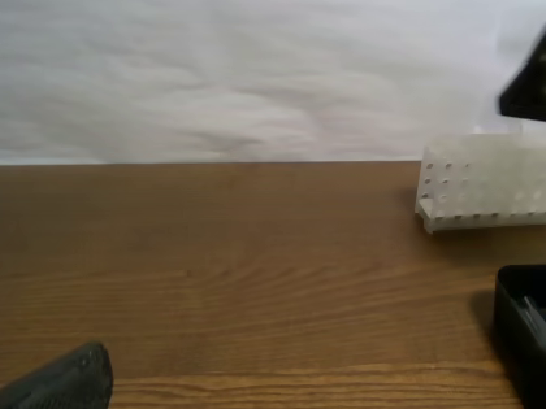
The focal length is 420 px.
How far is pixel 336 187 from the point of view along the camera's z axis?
0.556 meters

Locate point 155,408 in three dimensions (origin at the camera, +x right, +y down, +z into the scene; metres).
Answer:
(-0.077, 0.135, 0.283)

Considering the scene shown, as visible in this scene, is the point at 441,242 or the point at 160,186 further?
the point at 160,186

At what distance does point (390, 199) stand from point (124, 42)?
39.8 centimetres

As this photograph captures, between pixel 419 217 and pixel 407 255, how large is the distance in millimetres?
83

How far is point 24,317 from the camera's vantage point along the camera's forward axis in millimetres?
368

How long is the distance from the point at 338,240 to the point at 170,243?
177mm

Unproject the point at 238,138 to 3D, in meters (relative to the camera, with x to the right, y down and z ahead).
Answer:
(-0.048, -0.097, 0.626)

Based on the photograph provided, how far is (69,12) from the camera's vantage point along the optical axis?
552 millimetres

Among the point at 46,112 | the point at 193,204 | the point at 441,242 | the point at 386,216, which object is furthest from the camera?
the point at 46,112

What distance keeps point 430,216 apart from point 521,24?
30.7 cm

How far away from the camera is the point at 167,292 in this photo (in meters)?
0.386

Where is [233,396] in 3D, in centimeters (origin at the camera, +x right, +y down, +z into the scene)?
(-2.6, 13.1, 28.6)

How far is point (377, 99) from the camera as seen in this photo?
58.9 centimetres

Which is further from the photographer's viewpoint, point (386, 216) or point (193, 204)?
point (193, 204)

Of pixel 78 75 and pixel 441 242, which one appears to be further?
pixel 78 75

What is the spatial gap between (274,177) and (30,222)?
11.70 inches

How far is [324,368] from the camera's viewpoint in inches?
11.86

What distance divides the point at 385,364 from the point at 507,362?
0.092 m

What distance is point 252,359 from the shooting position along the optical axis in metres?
0.313

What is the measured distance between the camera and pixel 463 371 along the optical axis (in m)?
0.289

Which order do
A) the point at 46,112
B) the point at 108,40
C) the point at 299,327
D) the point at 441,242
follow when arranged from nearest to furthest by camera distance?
the point at 299,327 → the point at 441,242 → the point at 108,40 → the point at 46,112

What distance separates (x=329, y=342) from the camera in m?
0.322
